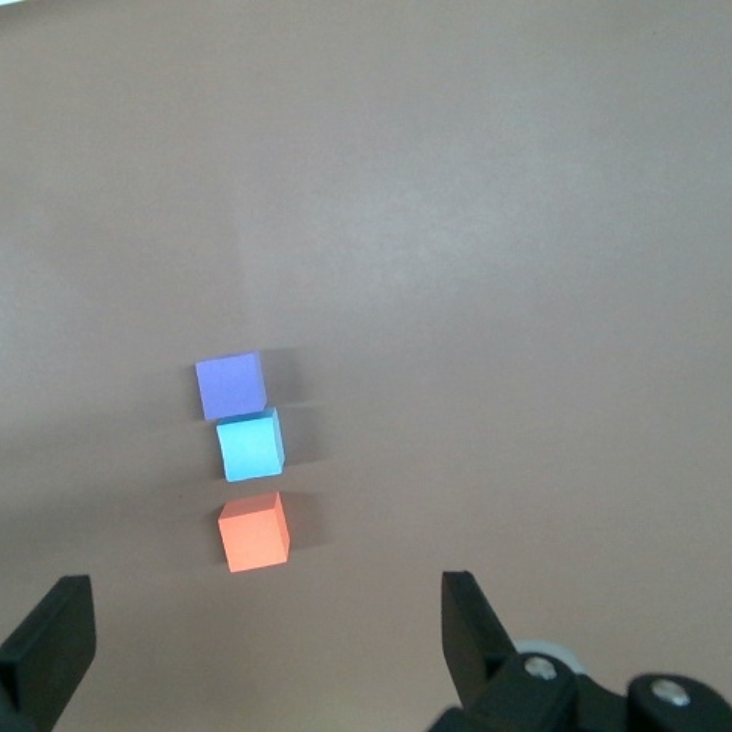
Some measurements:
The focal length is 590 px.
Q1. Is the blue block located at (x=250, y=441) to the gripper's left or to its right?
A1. left

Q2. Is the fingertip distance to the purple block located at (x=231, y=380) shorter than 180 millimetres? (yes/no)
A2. no

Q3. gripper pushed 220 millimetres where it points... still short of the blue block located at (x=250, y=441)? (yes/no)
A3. yes

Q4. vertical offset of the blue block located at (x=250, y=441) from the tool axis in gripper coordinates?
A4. down 67 millimetres

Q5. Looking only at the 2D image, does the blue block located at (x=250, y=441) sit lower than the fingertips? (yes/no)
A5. no

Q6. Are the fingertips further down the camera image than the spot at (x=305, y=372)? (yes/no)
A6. yes

